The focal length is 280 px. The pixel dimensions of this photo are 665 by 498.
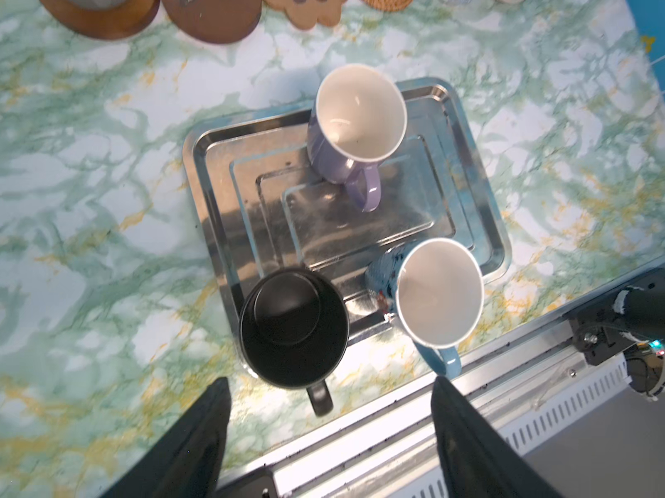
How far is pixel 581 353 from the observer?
386 millimetres

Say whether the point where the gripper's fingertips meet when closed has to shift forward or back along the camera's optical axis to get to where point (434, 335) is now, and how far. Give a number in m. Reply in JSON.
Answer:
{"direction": "forward", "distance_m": 0.146}

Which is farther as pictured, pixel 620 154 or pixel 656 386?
pixel 620 154

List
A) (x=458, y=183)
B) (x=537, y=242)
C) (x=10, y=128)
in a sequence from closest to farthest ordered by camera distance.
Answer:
(x=10, y=128) < (x=458, y=183) < (x=537, y=242)

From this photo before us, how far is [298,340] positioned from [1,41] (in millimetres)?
397

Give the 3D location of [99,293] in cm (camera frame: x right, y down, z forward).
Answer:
(-21.8, 3.8, 26.1)

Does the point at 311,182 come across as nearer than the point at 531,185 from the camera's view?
Yes

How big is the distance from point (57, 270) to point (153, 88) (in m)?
0.19

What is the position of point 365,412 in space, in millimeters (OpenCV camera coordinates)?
(36, 165, 315)

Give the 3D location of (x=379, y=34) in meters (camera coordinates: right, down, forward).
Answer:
(0.062, -0.267, 0.355)

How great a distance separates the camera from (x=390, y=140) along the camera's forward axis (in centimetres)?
26.6

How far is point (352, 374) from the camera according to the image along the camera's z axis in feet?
1.03

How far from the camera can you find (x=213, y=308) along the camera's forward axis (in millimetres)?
284

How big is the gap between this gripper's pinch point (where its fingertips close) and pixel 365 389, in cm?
24.3

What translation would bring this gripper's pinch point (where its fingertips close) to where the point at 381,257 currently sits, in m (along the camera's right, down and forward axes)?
(0.050, -0.038, 0.178)

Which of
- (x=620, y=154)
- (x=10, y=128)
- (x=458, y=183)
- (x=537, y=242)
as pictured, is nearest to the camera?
(x=10, y=128)

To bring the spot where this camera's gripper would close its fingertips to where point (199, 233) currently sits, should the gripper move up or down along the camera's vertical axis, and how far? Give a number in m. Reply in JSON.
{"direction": "up", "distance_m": 0.061}

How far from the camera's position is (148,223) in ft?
0.90

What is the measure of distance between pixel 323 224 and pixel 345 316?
0.417ft

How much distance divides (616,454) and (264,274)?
0.50 m

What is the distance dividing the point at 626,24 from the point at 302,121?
0.63 meters

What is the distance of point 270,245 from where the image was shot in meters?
0.30

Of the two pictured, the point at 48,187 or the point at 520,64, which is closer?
the point at 48,187

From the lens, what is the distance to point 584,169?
0.42 meters

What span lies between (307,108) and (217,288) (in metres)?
0.21

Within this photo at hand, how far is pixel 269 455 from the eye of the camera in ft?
0.95

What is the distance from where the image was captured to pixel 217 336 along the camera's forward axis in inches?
11.15
